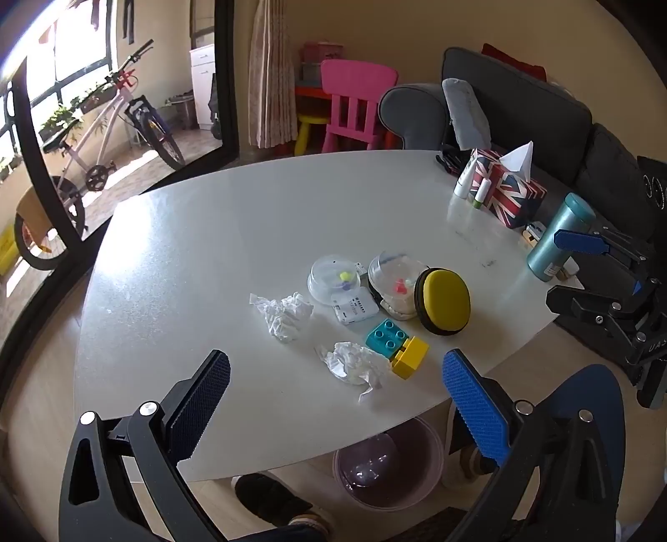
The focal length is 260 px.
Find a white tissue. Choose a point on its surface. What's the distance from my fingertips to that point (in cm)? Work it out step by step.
Where the fingertips would meet: pixel (336, 349), depth: about 13.1 cm
White tissue: pixel (355, 364), depth: about 21.8 cm
Ahead = object depth - fingertip depth = 21.8 - 13.1 = 8.7 cm
Right of the fingertips: about 1.7 cm
Down from the fingertips: about 3.7 cm
Distance = sqrt(ahead^2 + right^2 + down^2) = sqrt(8.7^2 + 1.7^2 + 3.7^2) = 9.6 cm
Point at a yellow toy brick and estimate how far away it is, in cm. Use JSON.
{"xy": [406, 362], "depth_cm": 22.2}
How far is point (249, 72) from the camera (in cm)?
95.2
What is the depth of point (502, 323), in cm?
29.1
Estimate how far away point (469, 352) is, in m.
0.264
